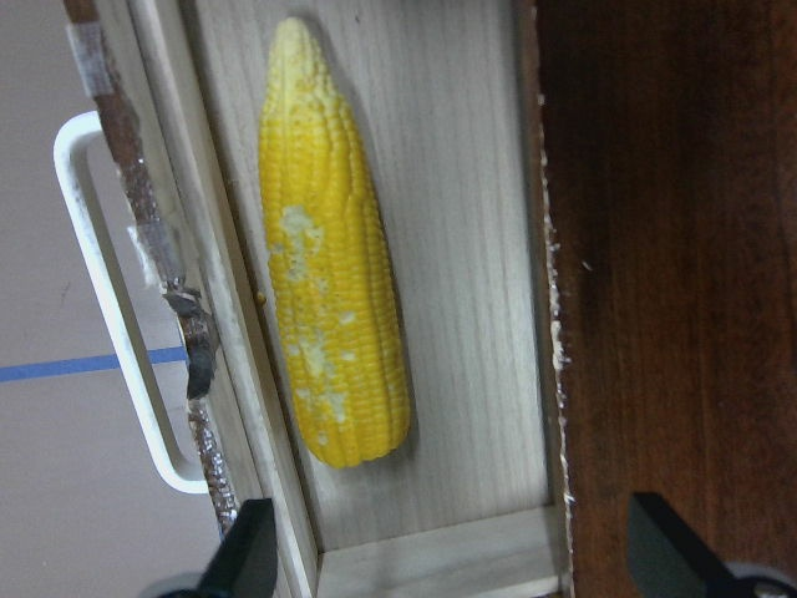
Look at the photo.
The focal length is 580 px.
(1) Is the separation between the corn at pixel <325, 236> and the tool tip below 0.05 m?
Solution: no
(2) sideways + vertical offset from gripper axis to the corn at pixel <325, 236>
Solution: 0.042 m to the left; 0.075 m up
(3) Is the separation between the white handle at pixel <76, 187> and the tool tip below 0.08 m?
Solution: no
